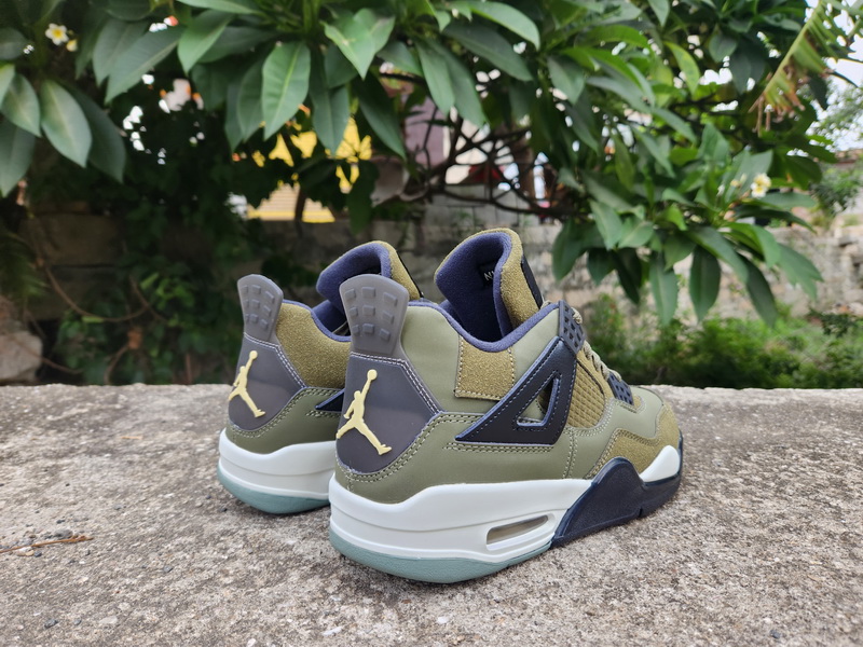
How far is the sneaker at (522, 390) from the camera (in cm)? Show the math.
Opposite edges: (335, 437), (682, 437)
True size across the view ≈ 23.0 cm
Apparent size = 682 - 335 = 347 px
Focal length ≈ 570 px
Distance = focal length · true size / apparent size = 570 · 23.0 / 347 = 37.8 cm
